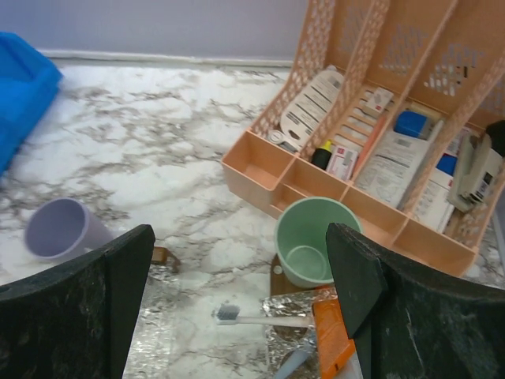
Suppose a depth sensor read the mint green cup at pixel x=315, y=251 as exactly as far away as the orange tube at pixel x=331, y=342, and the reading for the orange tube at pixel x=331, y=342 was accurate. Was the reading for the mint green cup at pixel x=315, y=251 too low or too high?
too low
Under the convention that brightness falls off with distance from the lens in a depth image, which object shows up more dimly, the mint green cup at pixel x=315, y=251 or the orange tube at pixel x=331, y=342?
the mint green cup
